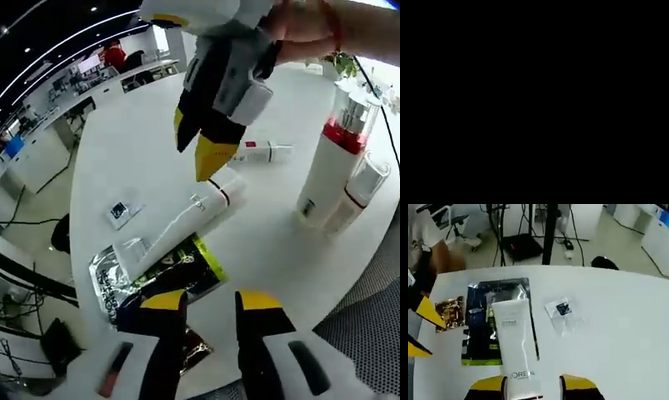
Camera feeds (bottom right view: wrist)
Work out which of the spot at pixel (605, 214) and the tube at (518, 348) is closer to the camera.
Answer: the tube at (518, 348)
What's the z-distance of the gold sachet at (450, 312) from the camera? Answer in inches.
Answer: 8.7 inches
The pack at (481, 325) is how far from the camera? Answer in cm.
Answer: 21.3 centimetres
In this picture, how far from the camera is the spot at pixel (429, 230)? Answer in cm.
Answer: 45.8 centimetres
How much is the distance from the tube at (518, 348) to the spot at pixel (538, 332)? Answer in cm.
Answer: 4.3 centimetres
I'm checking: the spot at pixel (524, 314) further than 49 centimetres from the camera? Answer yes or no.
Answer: no
